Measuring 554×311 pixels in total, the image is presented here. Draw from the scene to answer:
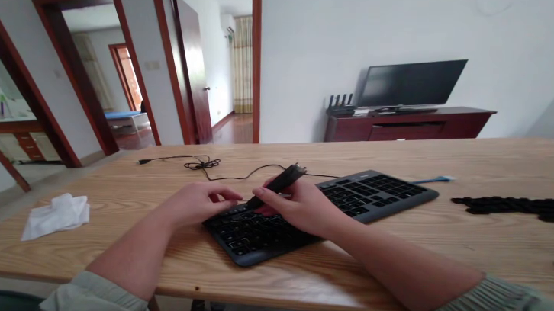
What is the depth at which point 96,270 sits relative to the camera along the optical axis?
18.9 centimetres

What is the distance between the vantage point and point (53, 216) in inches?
13.52

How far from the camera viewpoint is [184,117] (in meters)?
2.750

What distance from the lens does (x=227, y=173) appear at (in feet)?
1.967

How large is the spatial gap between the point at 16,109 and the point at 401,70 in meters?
4.173

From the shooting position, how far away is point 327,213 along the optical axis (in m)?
0.289

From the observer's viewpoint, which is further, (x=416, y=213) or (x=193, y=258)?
(x=416, y=213)

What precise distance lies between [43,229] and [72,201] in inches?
3.87

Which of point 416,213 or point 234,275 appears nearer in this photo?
point 234,275

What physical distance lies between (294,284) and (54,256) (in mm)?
352

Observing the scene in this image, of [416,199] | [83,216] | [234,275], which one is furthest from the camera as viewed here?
[416,199]

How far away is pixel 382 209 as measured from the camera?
0.433 meters

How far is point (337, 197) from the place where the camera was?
46.0cm

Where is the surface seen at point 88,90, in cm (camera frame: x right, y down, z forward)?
(-218.0, -103.0, 261.4)

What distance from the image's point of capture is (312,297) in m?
0.245

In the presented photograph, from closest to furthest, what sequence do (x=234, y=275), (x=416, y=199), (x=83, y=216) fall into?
(x=234, y=275) → (x=83, y=216) → (x=416, y=199)

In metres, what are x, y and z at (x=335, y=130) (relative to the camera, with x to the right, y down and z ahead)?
(0.500, -0.271, 2.463)

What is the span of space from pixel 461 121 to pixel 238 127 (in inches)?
183.69

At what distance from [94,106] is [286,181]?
3.298m

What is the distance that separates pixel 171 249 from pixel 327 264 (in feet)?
0.707

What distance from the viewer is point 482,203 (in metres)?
0.481

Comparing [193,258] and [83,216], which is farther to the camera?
[83,216]

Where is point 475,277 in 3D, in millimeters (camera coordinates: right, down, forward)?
(170, 141, 225)
